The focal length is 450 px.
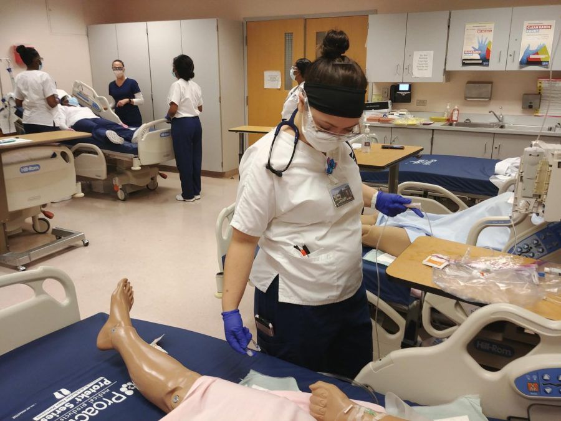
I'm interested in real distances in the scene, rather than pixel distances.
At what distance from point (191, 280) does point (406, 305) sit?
1.72 m

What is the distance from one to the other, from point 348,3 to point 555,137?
292 centimetres

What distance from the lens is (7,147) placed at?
10.4 ft

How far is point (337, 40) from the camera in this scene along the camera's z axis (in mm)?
2211

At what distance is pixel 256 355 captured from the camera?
64.8 inches

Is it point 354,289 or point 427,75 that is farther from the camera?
point 427,75

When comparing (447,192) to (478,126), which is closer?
(447,192)

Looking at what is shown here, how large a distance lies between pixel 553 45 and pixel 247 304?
402cm

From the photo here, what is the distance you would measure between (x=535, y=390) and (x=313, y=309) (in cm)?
67

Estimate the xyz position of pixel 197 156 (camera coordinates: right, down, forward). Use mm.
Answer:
(-987, -636, 5383)

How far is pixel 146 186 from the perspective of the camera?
5871 millimetres

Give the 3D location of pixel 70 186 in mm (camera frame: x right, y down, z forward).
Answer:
(-1758, -199, 3805)

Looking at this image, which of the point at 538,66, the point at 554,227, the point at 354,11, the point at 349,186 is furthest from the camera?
the point at 354,11

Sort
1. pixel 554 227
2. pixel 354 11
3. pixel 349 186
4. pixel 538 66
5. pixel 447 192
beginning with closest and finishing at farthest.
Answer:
pixel 349 186
pixel 554 227
pixel 447 192
pixel 538 66
pixel 354 11

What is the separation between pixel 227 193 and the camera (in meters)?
5.70

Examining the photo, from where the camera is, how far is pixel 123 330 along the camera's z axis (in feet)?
5.55

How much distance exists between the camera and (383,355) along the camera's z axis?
2.27m

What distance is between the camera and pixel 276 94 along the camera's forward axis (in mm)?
6410

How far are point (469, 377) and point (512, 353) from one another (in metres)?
0.37

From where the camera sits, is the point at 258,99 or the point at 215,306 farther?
the point at 258,99

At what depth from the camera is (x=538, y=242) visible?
6.29ft

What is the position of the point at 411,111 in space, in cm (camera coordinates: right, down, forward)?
(166, -126, 577)

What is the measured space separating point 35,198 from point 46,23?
3.81m
